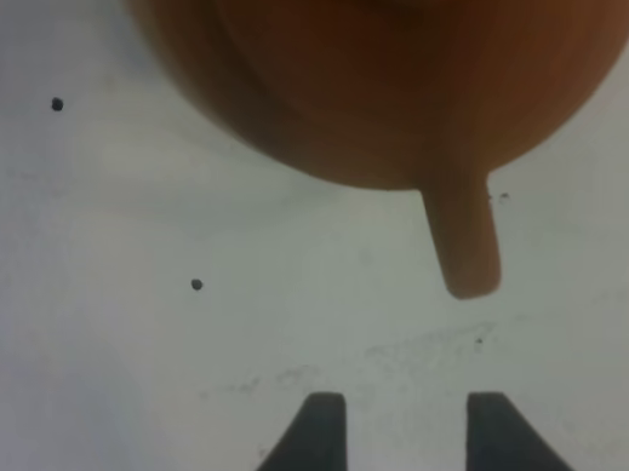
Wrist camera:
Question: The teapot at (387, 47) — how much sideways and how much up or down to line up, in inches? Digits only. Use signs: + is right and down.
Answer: (0, -2)

